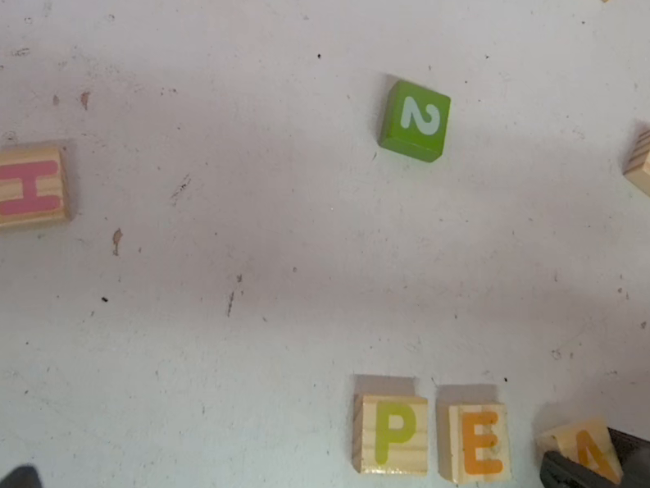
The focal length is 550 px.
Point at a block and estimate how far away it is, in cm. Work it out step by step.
Location: (20, 172)
Edge pixels: (19, 147), (27, 227)
Apparent size = √((27 − 19)² + (227 − 147)²) = 80 px
Actual size ≈ 3.2 cm
Depth = focal length × actual size / apparent size = 550 × 3.2 / 80 = 22.0 cm
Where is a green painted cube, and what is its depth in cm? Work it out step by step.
Location: (419, 107)
Edge pixels: (408, 155), (424, 87)
Apparent size = √((424 − 408)² + (155 − 87)²) = 70 px
Actual size ≈ 3.3 cm
Depth = focal length × actual size / apparent size = 550 × 3.3 / 70 = 25.9 cm
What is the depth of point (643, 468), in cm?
9.1
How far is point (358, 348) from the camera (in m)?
0.254
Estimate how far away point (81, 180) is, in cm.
24.5
